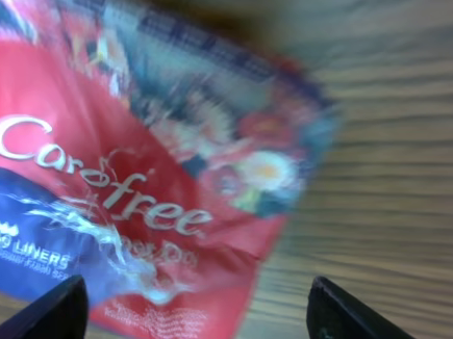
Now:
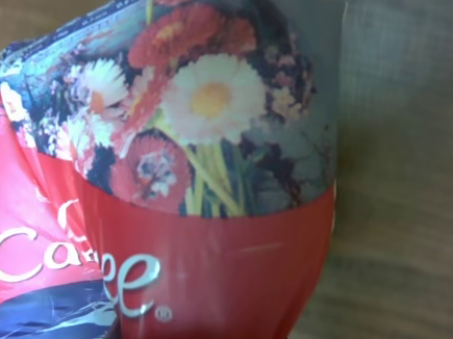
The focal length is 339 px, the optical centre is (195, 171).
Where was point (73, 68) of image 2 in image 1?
moved
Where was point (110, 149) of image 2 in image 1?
moved
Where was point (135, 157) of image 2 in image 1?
moved
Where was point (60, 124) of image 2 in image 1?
moved
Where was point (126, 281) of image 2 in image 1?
moved
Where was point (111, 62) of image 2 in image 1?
moved
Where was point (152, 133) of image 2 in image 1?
moved
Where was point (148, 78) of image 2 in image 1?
moved
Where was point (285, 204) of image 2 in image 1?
moved
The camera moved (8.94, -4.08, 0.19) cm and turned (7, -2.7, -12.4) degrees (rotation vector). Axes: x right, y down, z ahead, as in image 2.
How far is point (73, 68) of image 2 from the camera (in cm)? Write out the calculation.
Same point in image 1: it moved, so can't triangulate
Depth by eye ~ 8.1 cm
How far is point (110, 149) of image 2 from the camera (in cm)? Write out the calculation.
Same point in image 1: it moved, so can't triangulate
Depth by eye ~ 7.1 cm
